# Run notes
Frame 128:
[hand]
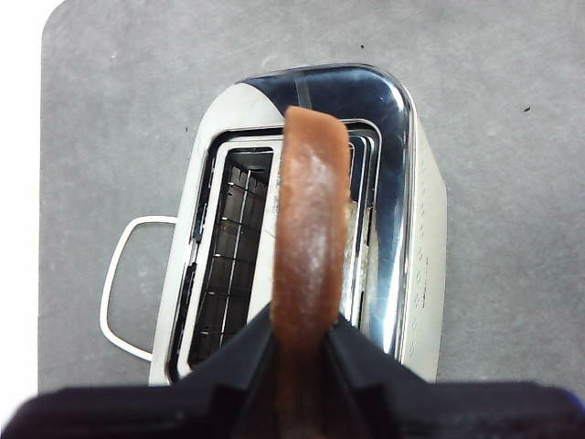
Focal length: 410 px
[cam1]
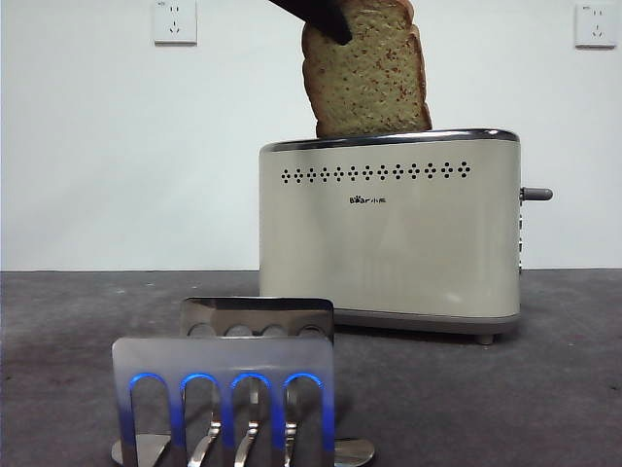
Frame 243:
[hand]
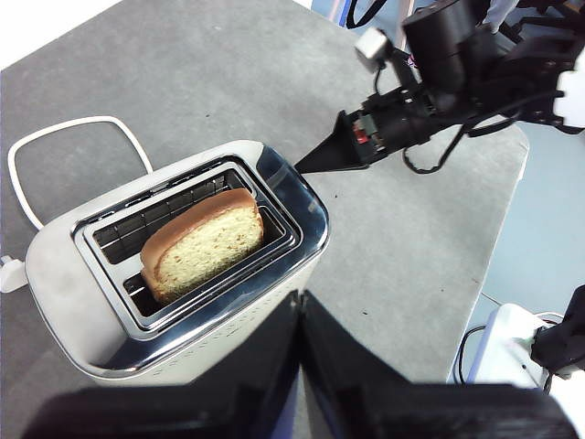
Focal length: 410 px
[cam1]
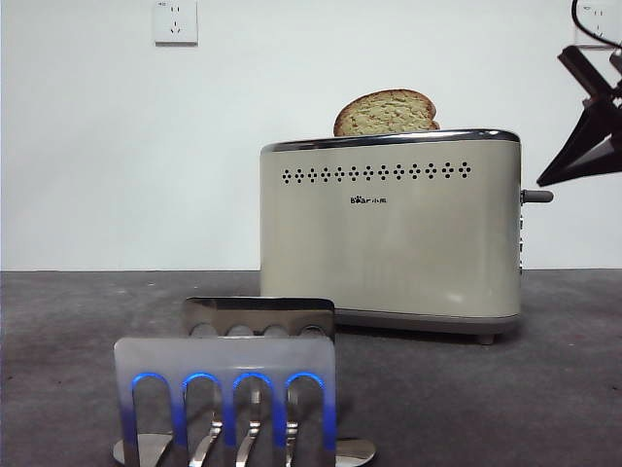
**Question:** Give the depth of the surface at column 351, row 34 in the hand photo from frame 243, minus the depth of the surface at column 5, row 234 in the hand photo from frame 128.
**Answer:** 270 mm.

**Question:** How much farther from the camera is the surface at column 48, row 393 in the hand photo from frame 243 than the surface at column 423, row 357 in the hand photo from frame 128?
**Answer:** 160 mm.

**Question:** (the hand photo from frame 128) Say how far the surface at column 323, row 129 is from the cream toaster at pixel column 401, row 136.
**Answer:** Around 137 mm.

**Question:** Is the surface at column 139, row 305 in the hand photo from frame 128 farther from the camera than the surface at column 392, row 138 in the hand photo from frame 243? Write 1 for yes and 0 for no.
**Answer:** 1

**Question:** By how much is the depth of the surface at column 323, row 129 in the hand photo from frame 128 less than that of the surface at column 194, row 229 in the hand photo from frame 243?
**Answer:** 231 mm.

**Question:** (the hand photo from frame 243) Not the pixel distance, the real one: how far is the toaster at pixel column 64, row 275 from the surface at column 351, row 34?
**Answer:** Around 745 mm.

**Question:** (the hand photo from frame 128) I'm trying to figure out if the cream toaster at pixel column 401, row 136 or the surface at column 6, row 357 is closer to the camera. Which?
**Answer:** The cream toaster at pixel column 401, row 136.

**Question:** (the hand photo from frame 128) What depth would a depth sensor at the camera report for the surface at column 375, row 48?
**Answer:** Around 458 mm.

